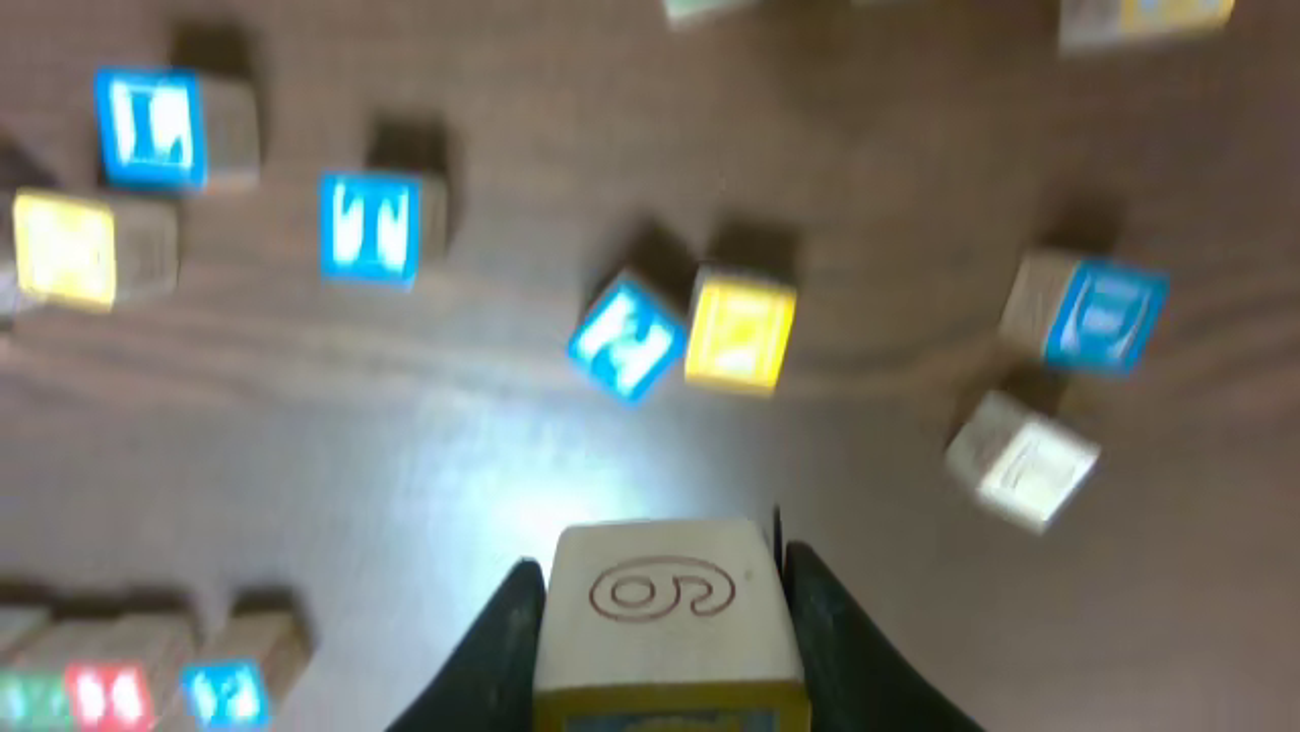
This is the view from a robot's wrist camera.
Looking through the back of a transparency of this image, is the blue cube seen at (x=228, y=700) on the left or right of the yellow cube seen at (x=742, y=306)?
right
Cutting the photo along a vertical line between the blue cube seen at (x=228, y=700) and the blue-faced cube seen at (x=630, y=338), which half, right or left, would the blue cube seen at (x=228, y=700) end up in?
left
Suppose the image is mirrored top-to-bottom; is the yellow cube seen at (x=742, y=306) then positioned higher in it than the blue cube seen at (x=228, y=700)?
no
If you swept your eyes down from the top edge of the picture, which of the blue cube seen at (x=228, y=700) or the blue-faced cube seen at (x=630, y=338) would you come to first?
the blue-faced cube
